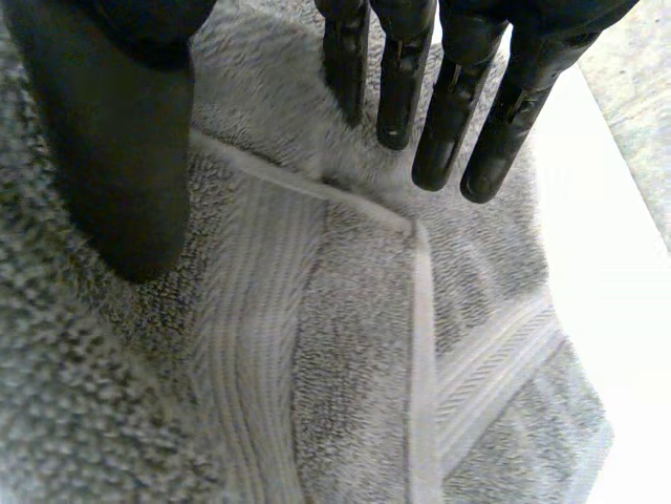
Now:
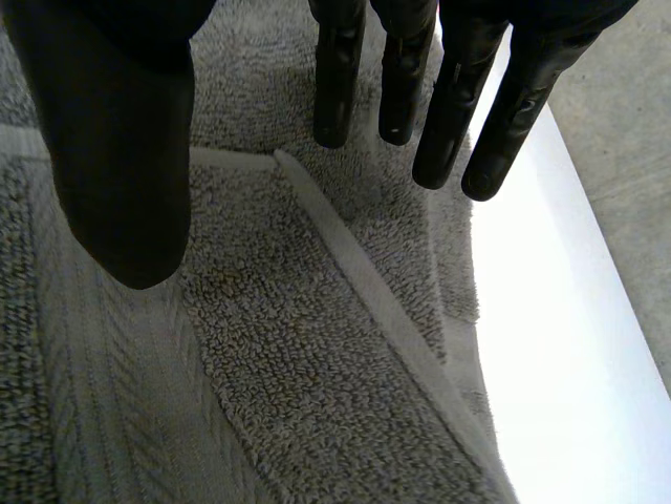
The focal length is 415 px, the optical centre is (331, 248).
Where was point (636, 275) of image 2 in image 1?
[660, 195]
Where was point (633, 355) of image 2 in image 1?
[656, 273]
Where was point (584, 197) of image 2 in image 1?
[601, 122]
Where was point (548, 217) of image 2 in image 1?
[558, 138]
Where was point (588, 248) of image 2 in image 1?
[605, 169]
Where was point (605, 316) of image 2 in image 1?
[623, 234]
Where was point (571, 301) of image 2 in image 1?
[583, 217]
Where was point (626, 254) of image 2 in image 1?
[648, 175]
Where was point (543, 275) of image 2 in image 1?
[550, 190]
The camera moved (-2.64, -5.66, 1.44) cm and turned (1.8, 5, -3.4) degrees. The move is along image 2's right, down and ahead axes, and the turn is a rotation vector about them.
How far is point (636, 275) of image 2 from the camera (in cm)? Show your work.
Match in image 1: (660, 195)
Lens distortion: small
Corrected for the turn = (660, 195) rotated by (-1.8, -5, 3.4) degrees = (606, 228)
Disparity in y = 228 − 275 = -47 px
Pixels from centre = 228 − 248 = -20 px
Depth = (focal length × move down − pixels from centre × move ahead) ÷ disparity = (415 × (-5.66) − (-20) × 1.44) ÷ (-47) = (-2348.9 − (-28.8)) ÷ (-47) = -2320.1 ÷ (-47) = 49.4 cm
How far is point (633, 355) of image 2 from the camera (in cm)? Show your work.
Match in image 1: (656, 273)
Lens distortion: small
Corrected for the turn = (656, 273) rotated by (-1.8, -5, 3.4) degrees = (600, 301)
Disparity in y = 301 − 355 = -54 px
Pixels from centre = 301 − 248 = 53 px
Depth = (focal length × move down − pixels from centre × move ahead) ÷ disparity = (415 × (-5.66) − 53 × 1.44) ÷ (-54) = (-2348.9 − 76.32) ÷ (-54) = -2425.22 ÷ (-54) = 44.9 cm
